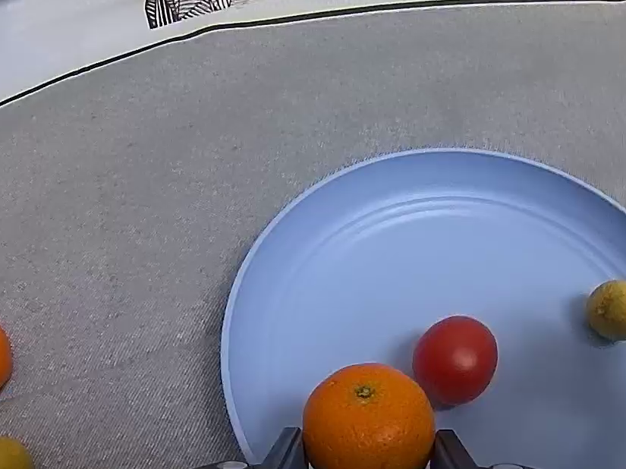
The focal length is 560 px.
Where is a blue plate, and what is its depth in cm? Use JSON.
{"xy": [403, 241], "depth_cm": 24.5}
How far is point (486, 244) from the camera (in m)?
0.249
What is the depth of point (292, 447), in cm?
12.9
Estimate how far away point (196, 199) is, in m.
0.255
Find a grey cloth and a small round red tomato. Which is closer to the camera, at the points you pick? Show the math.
Grey cloth: pixel (99, 210), depth: about 24.7 cm
Small round red tomato: pixel (457, 350), depth: about 19.5 cm
Compare the depths: 19.5 < 24.7
Answer: small round red tomato
